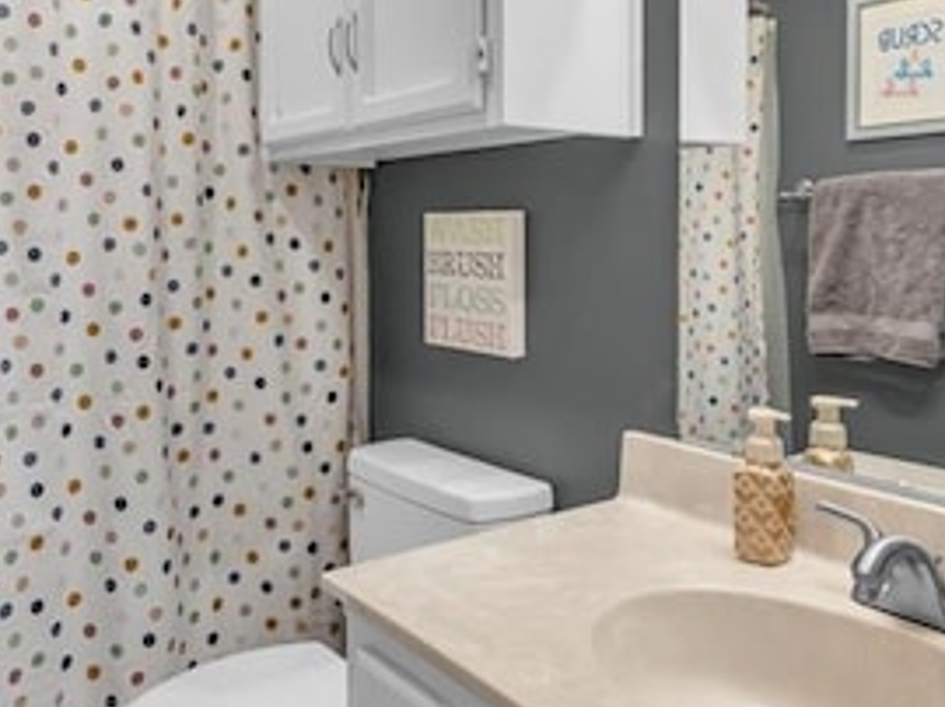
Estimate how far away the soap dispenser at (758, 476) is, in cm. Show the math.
Endpoints: (762, 405), (762, 567)
Actual size ≈ 19.8 cm
Apparent size = 567 - 405 = 162 px
Focal length ≈ 870 px
Depth = focal length * actual size / apparent size = 870 * 19.8 / 162 = 106.3 cm
